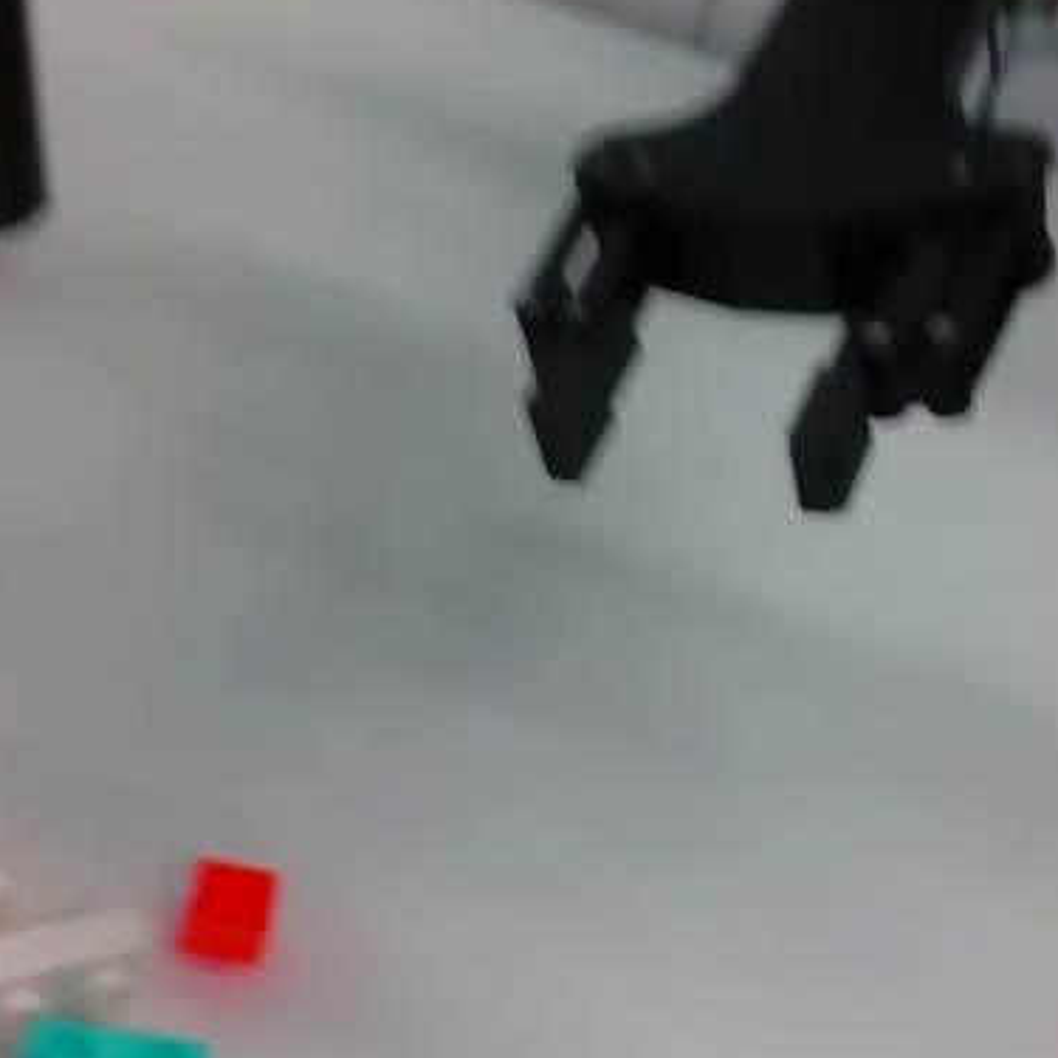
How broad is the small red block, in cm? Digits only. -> 1.6
